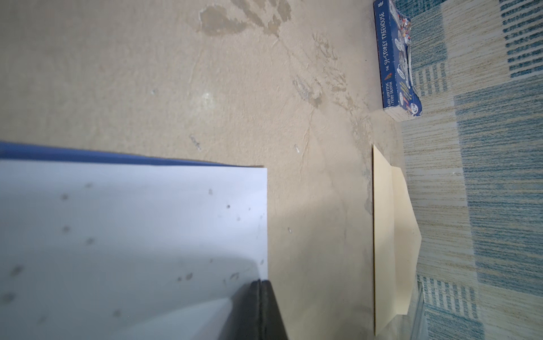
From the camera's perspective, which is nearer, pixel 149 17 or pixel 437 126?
pixel 149 17

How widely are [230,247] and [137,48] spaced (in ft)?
0.28

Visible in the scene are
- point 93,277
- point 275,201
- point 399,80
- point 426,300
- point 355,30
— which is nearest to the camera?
point 93,277

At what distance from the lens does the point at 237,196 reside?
0.10 m

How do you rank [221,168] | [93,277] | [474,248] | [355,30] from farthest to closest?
[474,248], [355,30], [221,168], [93,277]

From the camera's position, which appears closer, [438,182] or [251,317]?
[251,317]

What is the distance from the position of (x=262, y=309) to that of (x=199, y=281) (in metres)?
0.03

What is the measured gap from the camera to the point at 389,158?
0.35 m

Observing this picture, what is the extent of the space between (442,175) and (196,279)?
0.61 m

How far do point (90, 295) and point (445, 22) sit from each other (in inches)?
28.57

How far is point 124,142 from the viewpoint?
0.214 feet

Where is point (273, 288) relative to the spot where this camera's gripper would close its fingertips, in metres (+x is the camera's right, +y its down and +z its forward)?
(0.008, 0.016, 0.015)

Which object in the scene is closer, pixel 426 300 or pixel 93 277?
pixel 93 277

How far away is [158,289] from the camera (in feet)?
0.22

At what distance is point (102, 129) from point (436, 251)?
26.41 inches

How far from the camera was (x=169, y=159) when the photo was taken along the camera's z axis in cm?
7.5

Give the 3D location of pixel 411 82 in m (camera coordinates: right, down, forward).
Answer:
(0.324, -0.164, 0.405)

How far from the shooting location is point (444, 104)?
0.46m

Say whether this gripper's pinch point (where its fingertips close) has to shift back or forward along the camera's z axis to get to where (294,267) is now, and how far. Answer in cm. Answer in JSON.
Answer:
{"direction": "forward", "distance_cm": 3.0}

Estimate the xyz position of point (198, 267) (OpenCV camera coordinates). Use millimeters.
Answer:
(-26, 40, 79)

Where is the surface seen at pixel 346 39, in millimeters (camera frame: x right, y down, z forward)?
(107, -145, 236)

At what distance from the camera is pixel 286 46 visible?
14.1 cm

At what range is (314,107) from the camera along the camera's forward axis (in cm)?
16.3

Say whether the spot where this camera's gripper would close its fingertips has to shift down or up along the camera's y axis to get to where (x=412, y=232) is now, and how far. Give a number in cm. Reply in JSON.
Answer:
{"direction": "down", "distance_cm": 5.5}

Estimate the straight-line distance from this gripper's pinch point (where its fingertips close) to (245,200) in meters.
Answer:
0.03

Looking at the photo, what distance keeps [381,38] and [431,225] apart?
1.424 feet

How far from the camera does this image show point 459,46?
43.8 centimetres
